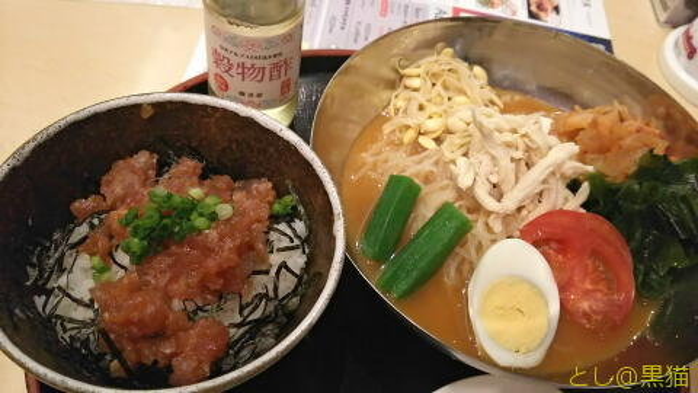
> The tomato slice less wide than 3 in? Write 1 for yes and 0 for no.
1
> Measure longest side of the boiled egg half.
It measures roughly 2.2 in.
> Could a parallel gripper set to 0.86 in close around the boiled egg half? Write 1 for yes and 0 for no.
0
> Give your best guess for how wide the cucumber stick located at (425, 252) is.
0.7 in wide.
